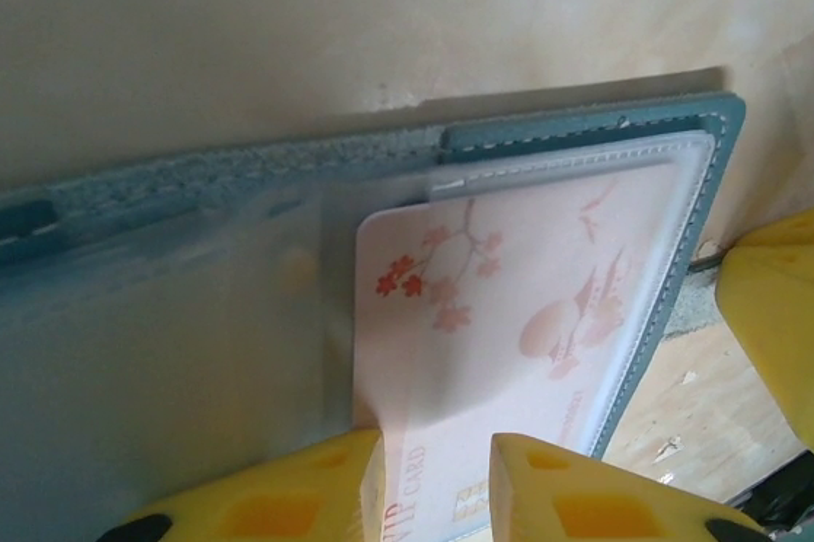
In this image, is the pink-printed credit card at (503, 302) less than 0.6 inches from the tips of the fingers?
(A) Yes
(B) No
B
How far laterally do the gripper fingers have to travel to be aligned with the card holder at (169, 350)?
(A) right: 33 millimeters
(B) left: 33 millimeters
B
